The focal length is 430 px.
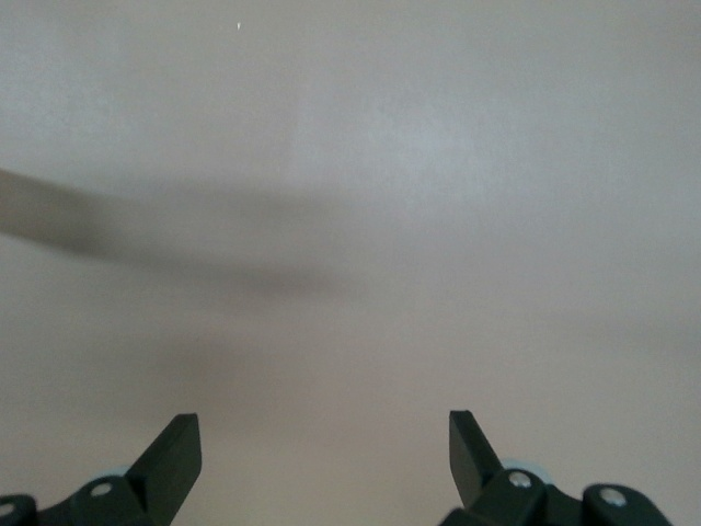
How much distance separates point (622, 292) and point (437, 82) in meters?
0.340

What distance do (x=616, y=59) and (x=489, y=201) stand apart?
202 millimetres

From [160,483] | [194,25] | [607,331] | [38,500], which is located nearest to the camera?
[160,483]

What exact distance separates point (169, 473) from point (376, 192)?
0.406 metres

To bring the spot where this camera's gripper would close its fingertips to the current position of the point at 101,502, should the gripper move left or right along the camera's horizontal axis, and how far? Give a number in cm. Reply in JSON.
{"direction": "left", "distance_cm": 4.8}

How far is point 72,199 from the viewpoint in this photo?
0.494 meters

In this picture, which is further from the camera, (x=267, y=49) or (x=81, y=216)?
(x=81, y=216)

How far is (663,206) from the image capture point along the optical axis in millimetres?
496

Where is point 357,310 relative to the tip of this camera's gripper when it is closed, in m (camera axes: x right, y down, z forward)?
(0.016, -0.003, 0.361)

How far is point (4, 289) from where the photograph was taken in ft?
1.700

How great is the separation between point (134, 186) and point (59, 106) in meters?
0.115

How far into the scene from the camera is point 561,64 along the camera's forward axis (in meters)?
0.462

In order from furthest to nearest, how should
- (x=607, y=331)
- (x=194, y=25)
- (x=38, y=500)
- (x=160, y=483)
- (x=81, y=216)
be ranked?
(x=38, y=500)
(x=607, y=331)
(x=81, y=216)
(x=194, y=25)
(x=160, y=483)

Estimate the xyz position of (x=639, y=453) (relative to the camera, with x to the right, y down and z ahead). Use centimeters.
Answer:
(38.7, 25.5, 56.8)

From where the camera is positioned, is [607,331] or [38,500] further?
[38,500]

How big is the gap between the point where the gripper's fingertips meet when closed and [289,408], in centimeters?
41.8

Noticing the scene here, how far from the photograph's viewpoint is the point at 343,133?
47.9 centimetres

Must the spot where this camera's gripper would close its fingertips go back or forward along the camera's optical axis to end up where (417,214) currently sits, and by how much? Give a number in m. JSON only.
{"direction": "forward", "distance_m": 0.335}

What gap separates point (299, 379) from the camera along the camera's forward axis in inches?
21.48

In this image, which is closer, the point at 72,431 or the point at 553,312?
the point at 553,312

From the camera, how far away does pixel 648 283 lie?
516 millimetres

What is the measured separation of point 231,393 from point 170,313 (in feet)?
0.426

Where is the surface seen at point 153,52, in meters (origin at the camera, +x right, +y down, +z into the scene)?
(-0.218, -0.233, 0.459)

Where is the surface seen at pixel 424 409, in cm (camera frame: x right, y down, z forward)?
(9.4, 19.0, 55.5)

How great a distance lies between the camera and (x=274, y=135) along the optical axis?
0.480 metres

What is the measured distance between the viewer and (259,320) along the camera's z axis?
52.8 cm

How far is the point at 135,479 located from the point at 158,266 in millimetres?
440
